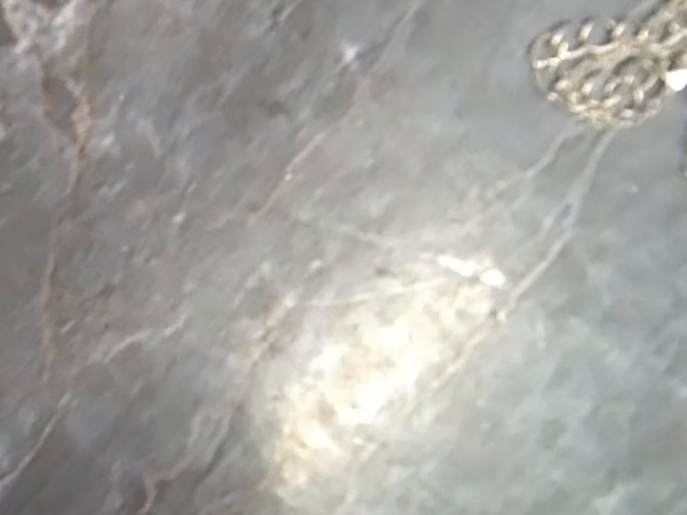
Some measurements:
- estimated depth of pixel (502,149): 10.6 cm
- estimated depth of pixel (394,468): 10.5 cm
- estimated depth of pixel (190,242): 9.2 cm
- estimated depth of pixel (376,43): 9.8 cm
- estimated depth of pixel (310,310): 9.9 cm
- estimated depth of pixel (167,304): 9.2 cm
